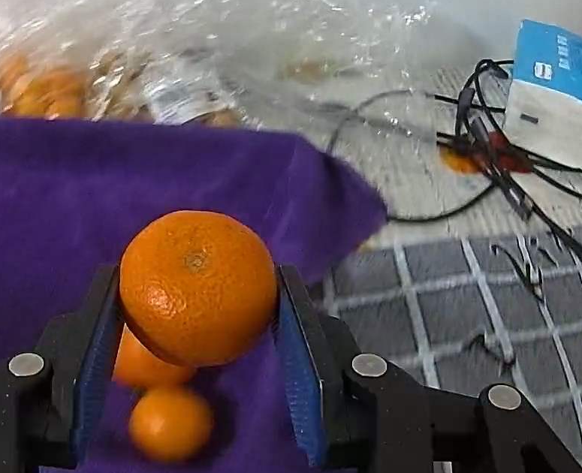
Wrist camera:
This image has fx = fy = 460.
distance from camera to the blue-white box at pixel (560, 98)? Write numbers in words.

two hundred eighty-eight millimetres

Does the larger orange at pixel (198, 287) or the spot at pixel (203, 180) sit farther from the camera?

the spot at pixel (203, 180)

Tell me the distance between the blue-white box at pixel (560, 98) and the larger orange at pixel (198, 287). Write numbers in words.

three hundred nine millimetres

What's the spatial distance between the spot at pixel (317, 3) and the spot at pixel (203, 180)? Write numbers in words.

one hundred fifty-seven millimetres

need distance the spot at pixel (167, 205) to the spot at pixel (251, 321)
Write numbers in words.

one hundred ninety-one millimetres

How far does the camera sit from the spot at pixel (251, 321)? Write numbers in words.

one hundred one millimetres

If I'm looking through this camera, how far away is the spot at pixel (317, 3)? Write numbers in words.

three hundred eight millimetres

